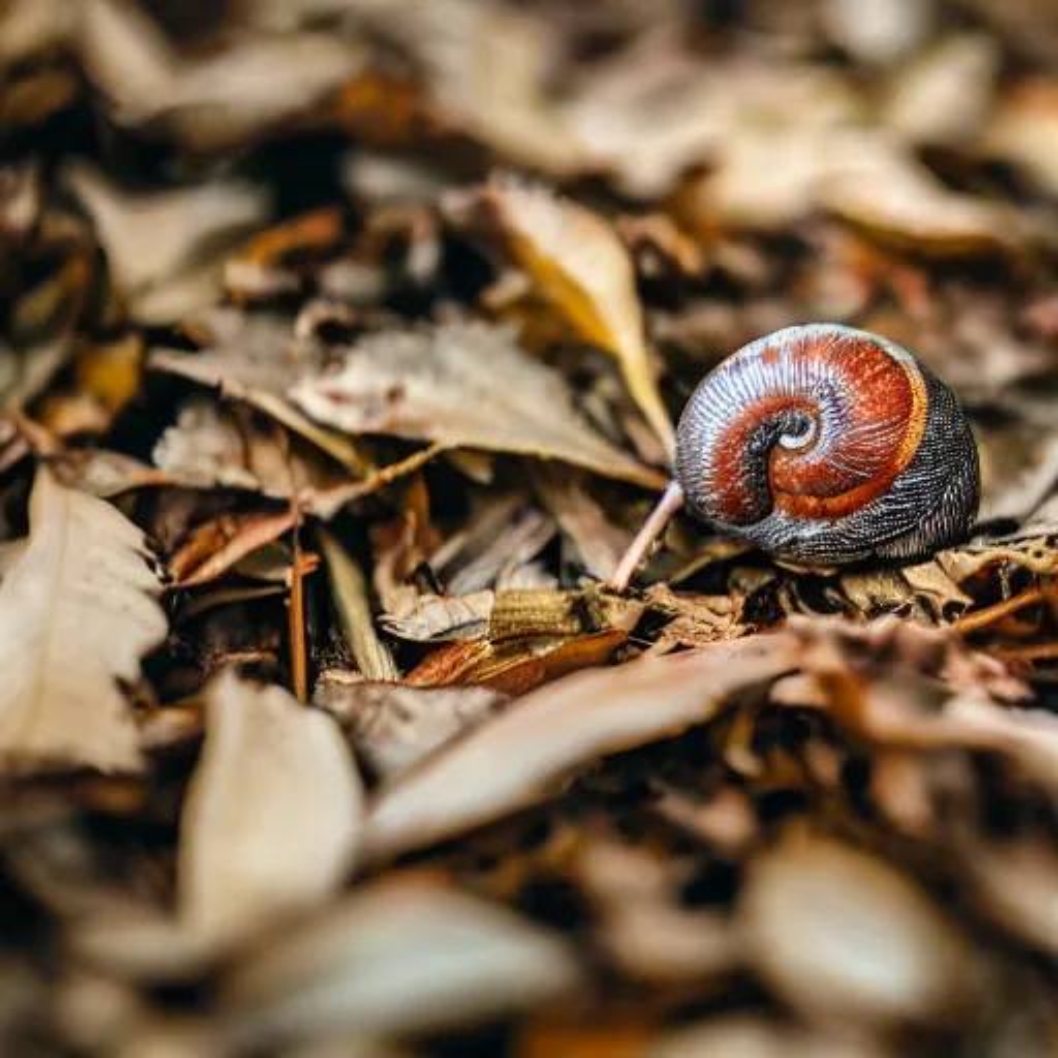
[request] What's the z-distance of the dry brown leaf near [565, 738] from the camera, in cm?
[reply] 12.5
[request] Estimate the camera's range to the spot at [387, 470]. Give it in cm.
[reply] 15.7
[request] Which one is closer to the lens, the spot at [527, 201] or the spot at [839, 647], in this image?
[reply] spot at [839, 647]
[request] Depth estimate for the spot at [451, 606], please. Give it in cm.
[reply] 14.9
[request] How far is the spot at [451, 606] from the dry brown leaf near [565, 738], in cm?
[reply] 2.7
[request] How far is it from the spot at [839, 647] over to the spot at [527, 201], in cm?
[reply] 7.0
